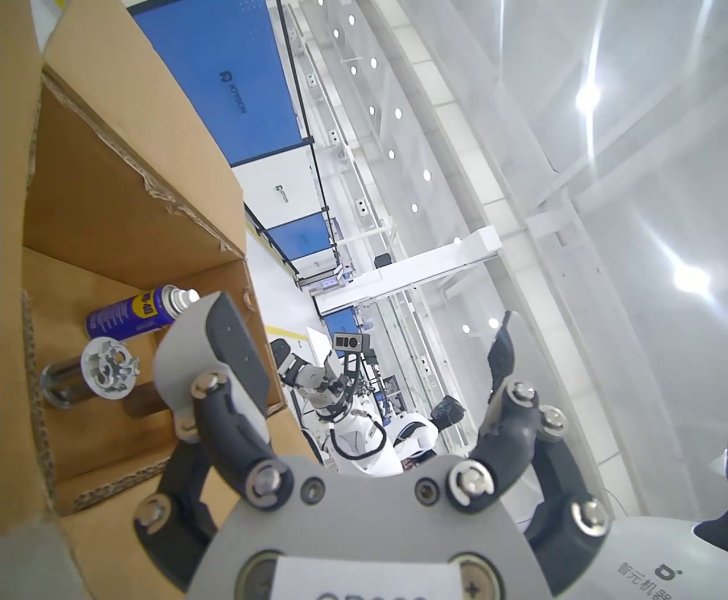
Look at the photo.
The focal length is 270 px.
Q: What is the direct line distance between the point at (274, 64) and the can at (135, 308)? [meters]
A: Around 2.468 m.
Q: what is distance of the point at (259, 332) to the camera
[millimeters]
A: I'd say 377 mm.
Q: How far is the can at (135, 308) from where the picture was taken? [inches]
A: 11.2 in, roughly.
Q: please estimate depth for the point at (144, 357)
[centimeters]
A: Roughly 35.1 cm from the viewpoint.
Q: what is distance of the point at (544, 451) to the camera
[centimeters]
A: About 7.3 cm.
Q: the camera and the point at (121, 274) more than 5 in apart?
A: Yes.
